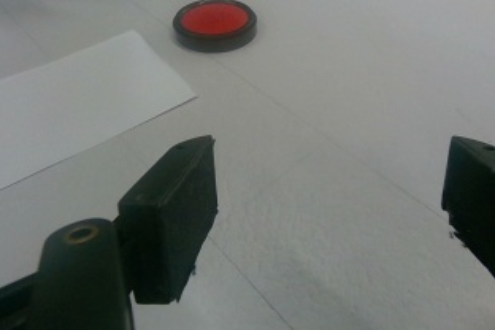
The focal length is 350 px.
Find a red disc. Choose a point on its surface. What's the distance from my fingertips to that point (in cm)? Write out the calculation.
Where the fingertips would meet: at (326, 159), depth ≈ 11.2 cm
Red disc: at (214, 18), depth ≈ 29.0 cm
Ahead = object depth − fingertip depth = 29.0 − 11.2 = 17.8 cm
Right of the fingertips ≈ -8.0 cm
Down from the fingertips ≈ -10.8 cm
Straight-line distance = √(ahead² + right² + down²) = √(17.8² + (-8.0)² + (-10.8)²) = 22.3 cm
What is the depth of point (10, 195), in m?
0.179
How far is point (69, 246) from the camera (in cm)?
6.0
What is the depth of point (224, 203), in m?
0.181
